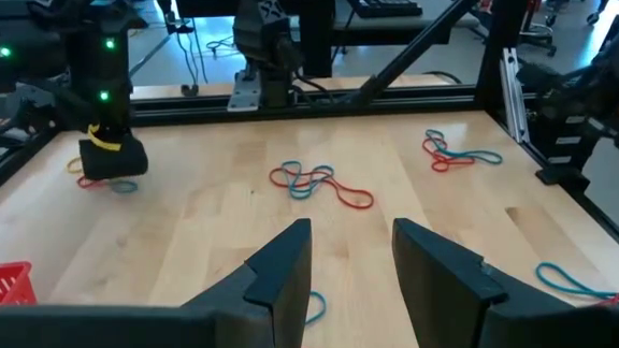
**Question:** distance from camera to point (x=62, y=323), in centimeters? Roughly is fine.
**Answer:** 3 centimeters

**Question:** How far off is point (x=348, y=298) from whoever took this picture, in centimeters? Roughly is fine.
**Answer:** 31 centimeters

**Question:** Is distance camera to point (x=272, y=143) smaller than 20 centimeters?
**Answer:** Nope

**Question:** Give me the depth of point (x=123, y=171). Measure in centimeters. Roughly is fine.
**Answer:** 38 centimeters

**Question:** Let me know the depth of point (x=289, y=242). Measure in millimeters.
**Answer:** 86 millimeters

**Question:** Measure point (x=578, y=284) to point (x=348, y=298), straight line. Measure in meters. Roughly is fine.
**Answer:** 0.21 meters

